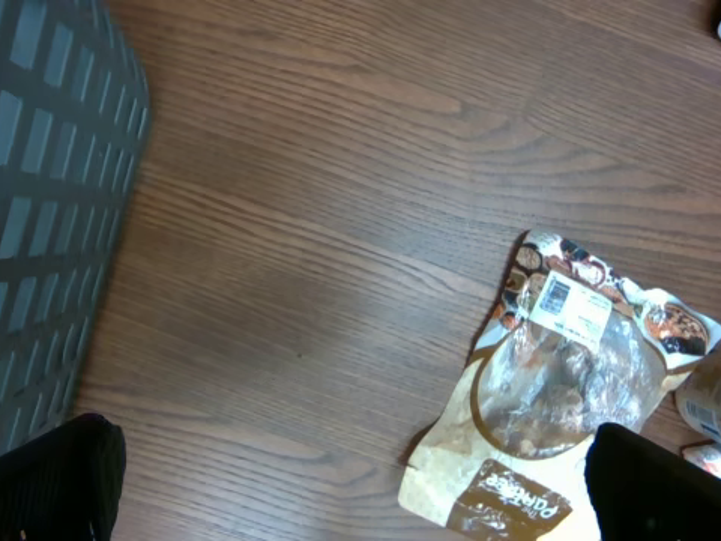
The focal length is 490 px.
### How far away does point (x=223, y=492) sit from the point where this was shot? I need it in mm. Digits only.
372

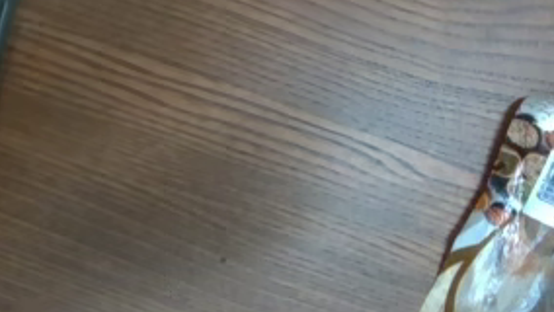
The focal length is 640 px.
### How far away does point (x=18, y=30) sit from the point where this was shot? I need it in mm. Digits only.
362

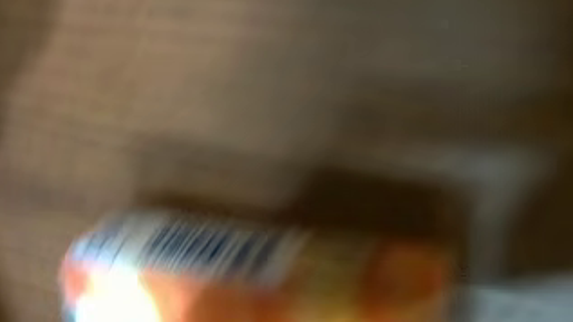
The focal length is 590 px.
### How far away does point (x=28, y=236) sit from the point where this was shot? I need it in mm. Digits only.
159

